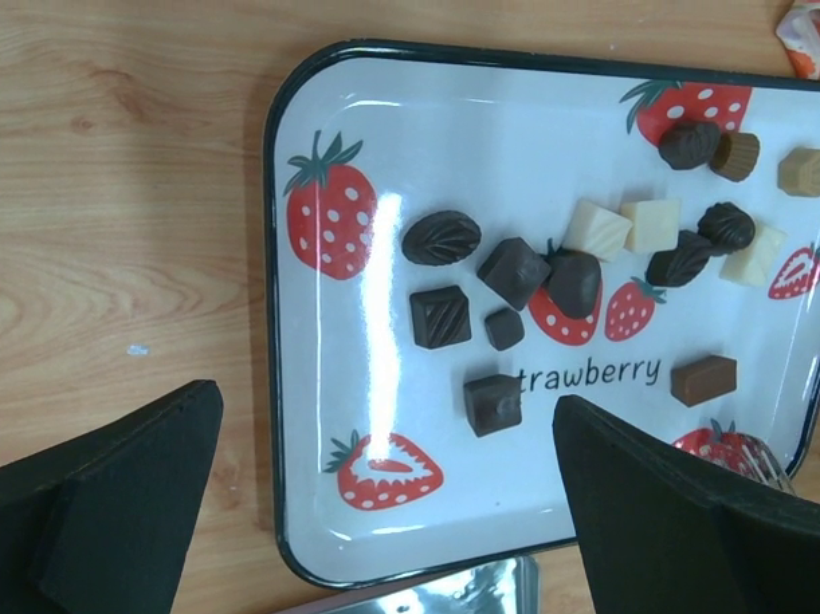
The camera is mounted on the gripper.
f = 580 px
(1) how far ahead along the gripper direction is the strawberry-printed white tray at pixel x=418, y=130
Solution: 15 centimetres
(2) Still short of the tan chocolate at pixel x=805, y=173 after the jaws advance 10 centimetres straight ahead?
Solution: Yes
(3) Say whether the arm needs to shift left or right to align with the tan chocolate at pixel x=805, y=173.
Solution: Right
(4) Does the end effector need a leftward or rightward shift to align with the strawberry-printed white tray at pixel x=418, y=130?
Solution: Right
